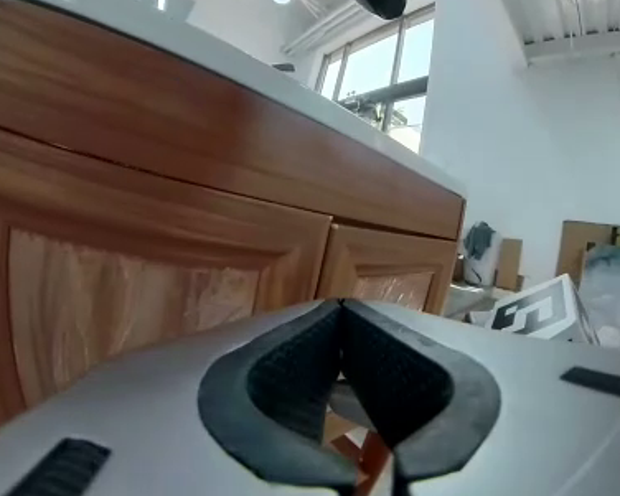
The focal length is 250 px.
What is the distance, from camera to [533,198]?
6.303ft

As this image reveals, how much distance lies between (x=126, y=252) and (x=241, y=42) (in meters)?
7.877

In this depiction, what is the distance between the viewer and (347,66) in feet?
16.135

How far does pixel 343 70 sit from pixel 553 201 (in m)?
5.366

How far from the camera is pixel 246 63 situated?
0.148 m

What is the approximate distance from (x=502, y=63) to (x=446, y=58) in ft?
2.936

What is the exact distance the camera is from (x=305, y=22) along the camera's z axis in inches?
221.40

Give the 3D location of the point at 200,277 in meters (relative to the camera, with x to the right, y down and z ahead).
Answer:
(-0.082, 0.024, 0.186)

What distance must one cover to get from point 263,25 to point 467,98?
6.478 m

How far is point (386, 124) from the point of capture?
151.14 inches

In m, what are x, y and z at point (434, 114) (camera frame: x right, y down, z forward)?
(1.715, -1.774, 2.780)

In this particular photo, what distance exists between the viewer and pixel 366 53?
4367mm

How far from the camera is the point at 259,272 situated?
0.692ft

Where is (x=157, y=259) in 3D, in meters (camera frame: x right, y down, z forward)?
(-0.106, 0.012, 0.165)

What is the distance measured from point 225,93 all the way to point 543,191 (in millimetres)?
2953

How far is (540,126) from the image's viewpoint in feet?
5.760

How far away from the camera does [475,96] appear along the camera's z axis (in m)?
2.284

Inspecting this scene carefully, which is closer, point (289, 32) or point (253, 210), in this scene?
point (253, 210)

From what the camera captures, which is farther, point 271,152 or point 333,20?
point 333,20

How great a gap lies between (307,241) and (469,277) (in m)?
2.631

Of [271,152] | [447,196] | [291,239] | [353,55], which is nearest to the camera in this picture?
[271,152]

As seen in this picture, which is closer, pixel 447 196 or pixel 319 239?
pixel 319 239

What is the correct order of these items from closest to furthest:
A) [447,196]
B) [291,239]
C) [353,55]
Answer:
[291,239] < [447,196] < [353,55]
